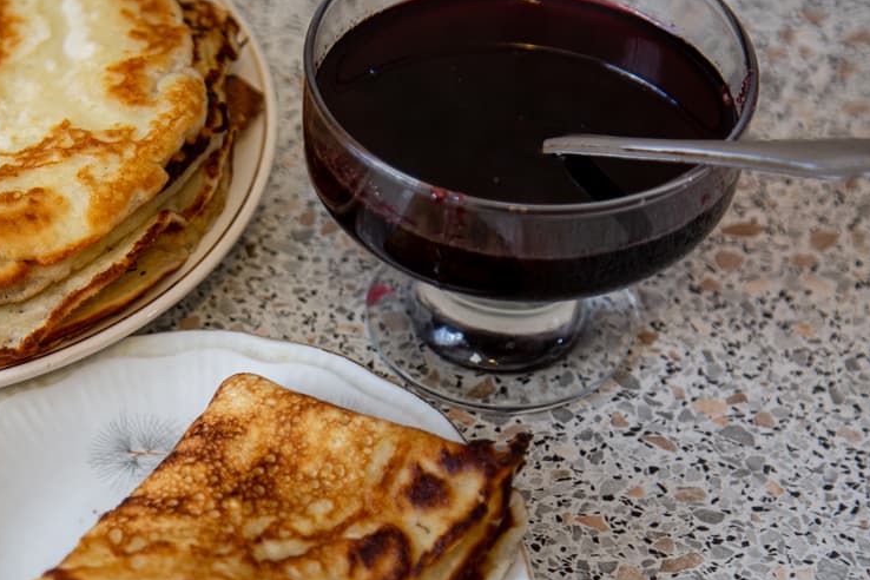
the glass bowl foot longest visible dimension:
74 mm
nearest pick (the metal spoon, the glass bowl foot):
the metal spoon
